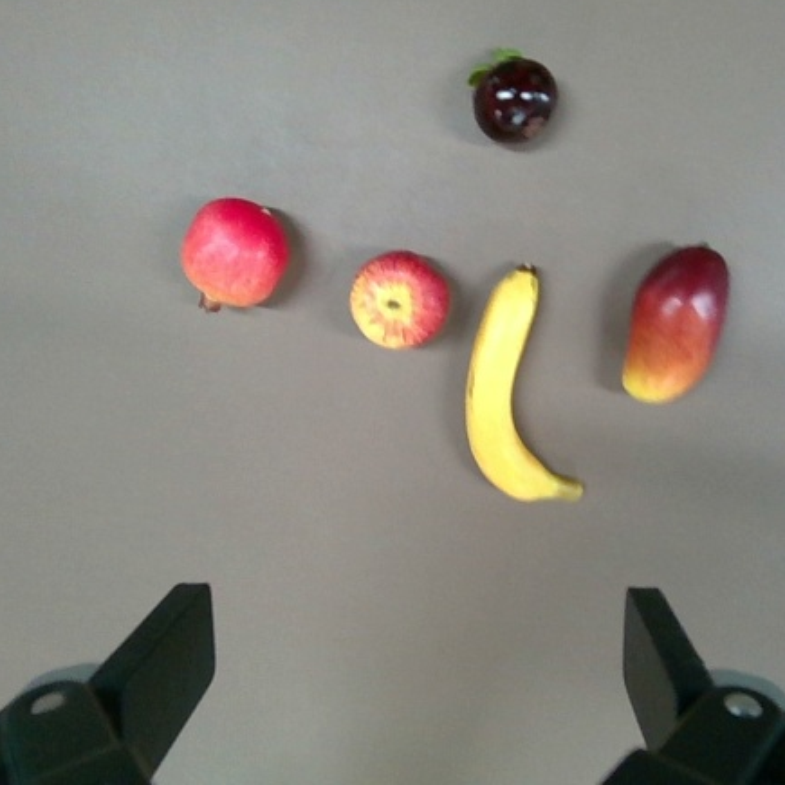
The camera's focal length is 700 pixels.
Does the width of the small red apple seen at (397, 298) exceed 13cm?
No.
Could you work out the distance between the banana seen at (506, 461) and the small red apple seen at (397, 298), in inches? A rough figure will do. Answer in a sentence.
The distance separating the banana seen at (506, 461) and the small red apple seen at (397, 298) is roughly 6in.
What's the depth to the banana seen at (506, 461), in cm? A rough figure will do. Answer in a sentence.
The distance between the lens and the banana seen at (506, 461) is 55cm.
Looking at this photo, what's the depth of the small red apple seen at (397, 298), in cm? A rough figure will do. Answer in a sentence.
Seen from the camera, the small red apple seen at (397, 298) lies at a depth of 50cm.
